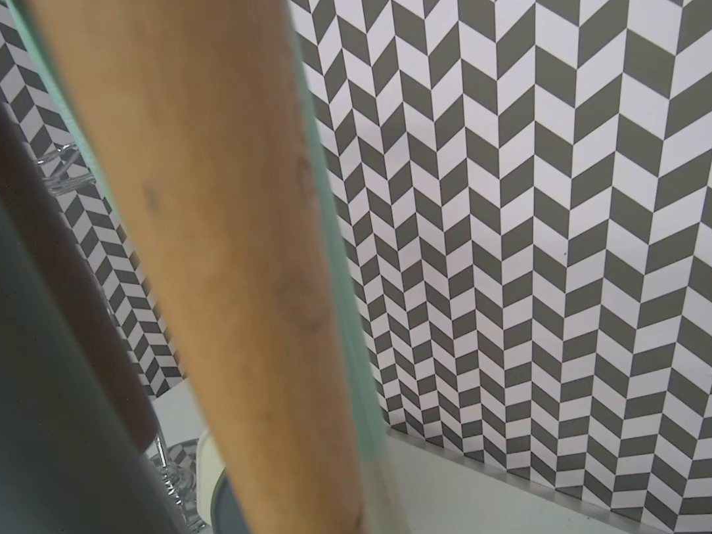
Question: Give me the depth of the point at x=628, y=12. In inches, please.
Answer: 10.0 in

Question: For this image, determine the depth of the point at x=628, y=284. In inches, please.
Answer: 12.0 in

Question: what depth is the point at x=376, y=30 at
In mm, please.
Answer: 340 mm

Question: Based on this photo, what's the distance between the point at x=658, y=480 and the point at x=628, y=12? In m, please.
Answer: 0.319 m

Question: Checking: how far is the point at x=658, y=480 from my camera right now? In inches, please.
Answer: 13.6 in

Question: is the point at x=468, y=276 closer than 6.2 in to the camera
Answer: No

